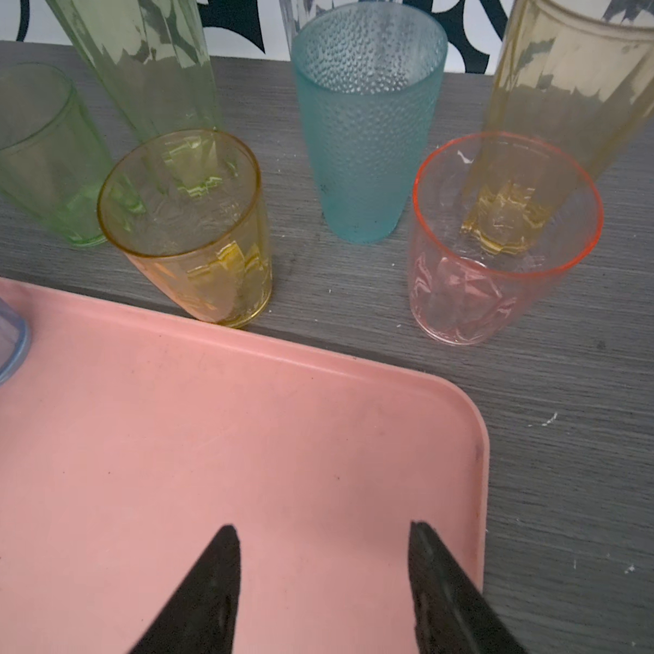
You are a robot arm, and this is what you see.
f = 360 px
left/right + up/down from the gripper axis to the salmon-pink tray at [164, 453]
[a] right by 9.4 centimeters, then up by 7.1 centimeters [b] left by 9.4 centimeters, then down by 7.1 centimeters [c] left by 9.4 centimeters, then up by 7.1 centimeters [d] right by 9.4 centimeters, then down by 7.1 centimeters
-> [b]
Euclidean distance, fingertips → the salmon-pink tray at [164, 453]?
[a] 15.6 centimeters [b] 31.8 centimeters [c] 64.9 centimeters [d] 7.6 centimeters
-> [a]
